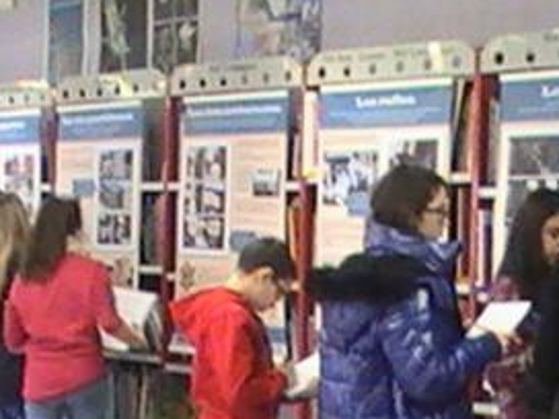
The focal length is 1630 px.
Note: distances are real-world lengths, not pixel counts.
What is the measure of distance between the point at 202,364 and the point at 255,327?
24 centimetres

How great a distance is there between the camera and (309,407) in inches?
256

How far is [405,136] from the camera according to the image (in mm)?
6155

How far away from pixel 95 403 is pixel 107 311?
1.27 ft

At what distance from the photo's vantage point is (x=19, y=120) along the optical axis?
8.42 m

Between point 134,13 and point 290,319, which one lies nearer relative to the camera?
point 290,319

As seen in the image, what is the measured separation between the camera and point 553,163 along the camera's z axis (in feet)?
18.3

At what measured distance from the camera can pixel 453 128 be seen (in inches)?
236

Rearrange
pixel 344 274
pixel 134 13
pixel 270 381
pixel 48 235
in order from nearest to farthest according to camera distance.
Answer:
pixel 344 274 → pixel 270 381 → pixel 48 235 → pixel 134 13

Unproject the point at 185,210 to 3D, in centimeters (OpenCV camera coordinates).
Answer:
(-41, 1, 729)

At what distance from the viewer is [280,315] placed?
6706 millimetres

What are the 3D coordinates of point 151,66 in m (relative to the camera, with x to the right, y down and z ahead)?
(-0.62, -0.70, 8.11)

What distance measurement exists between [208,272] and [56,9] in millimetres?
2407

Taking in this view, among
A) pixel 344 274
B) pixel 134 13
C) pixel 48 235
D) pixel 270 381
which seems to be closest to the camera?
pixel 344 274

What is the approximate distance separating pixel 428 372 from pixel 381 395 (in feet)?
0.67

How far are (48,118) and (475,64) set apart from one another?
119 inches

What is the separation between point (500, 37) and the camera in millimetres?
5928

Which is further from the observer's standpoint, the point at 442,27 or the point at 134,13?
the point at 134,13

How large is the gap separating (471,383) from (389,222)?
1.68 ft

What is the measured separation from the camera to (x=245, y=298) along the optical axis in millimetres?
5376

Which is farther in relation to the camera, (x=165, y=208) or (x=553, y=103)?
(x=165, y=208)

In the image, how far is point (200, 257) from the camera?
23.6 ft

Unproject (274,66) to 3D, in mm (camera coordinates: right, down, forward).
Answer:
(-20, -587, 6778)
